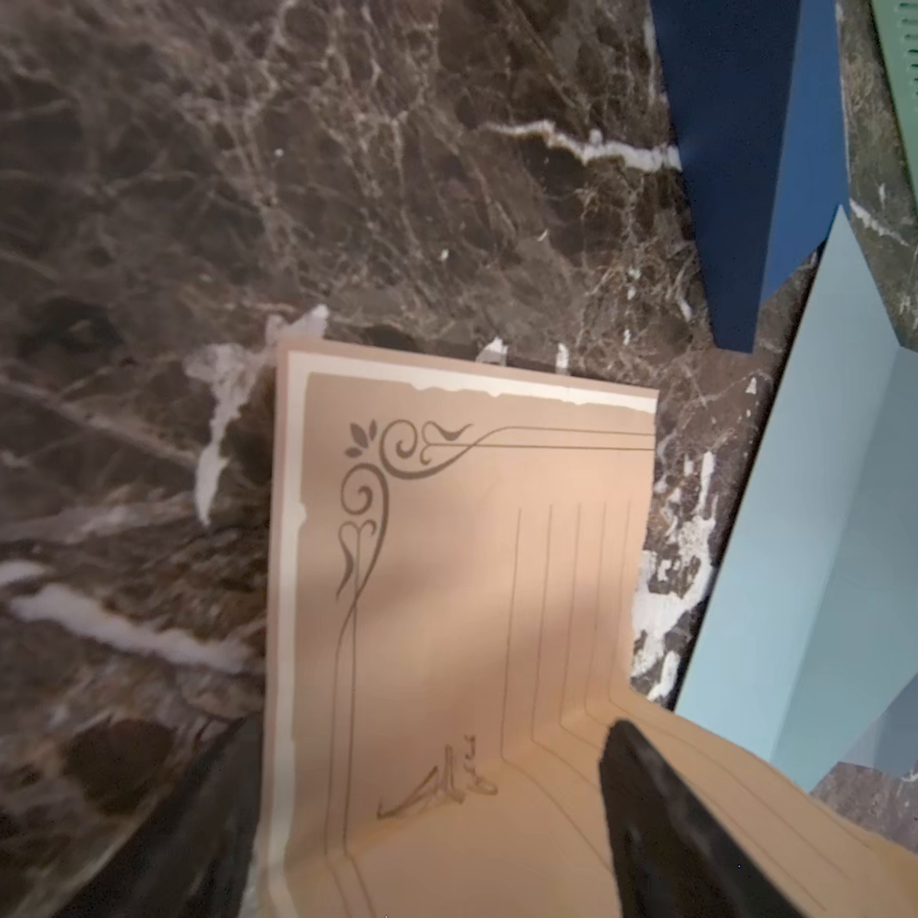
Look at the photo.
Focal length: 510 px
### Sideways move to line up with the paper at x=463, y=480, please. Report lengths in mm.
right 7 mm

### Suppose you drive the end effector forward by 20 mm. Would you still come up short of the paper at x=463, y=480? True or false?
true

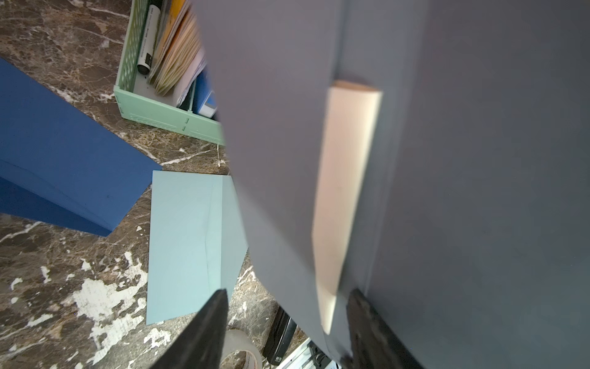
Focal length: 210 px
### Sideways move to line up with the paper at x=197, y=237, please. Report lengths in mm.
left 158 mm

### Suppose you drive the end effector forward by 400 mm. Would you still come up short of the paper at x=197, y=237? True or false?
false

